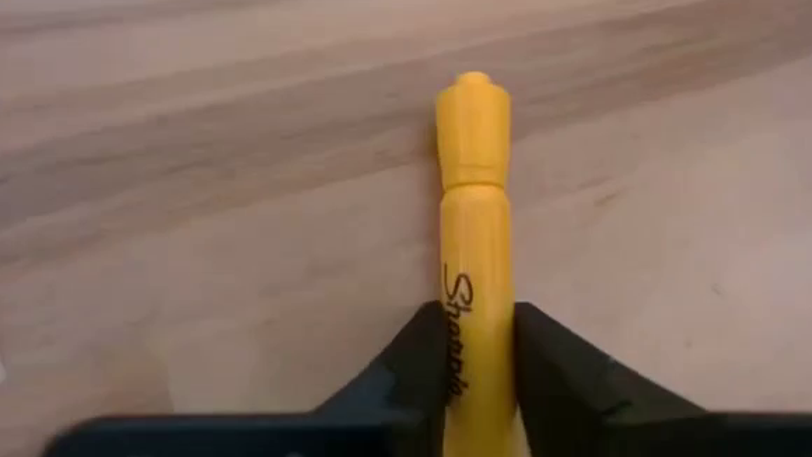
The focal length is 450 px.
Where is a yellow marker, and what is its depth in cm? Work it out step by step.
Position in the image: (472, 103)
Edge pixels: (442, 285), (511, 284)
Size in pixels = √((511 − 442)² + (285 − 284)²) = 69 px
Physical size ≈ 1.4 cm
Depth = focal length × physical size ÷ size in pixels = 450 × 1.4 ÷ 69 = 9.1 cm
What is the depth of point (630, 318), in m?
0.113
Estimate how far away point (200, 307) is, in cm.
9.3
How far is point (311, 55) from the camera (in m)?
0.104
